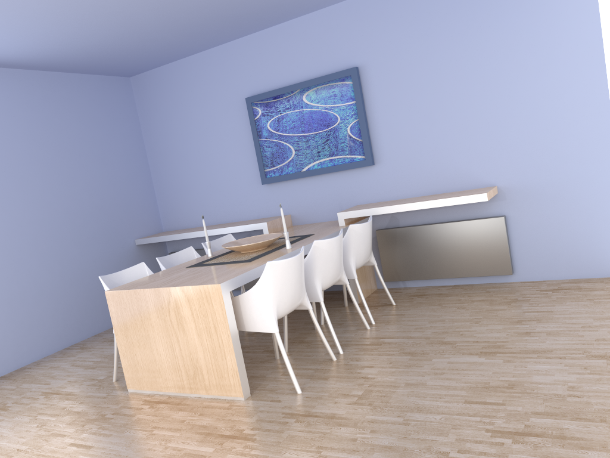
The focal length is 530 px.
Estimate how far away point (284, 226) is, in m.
3.91
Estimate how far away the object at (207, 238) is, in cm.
431.3
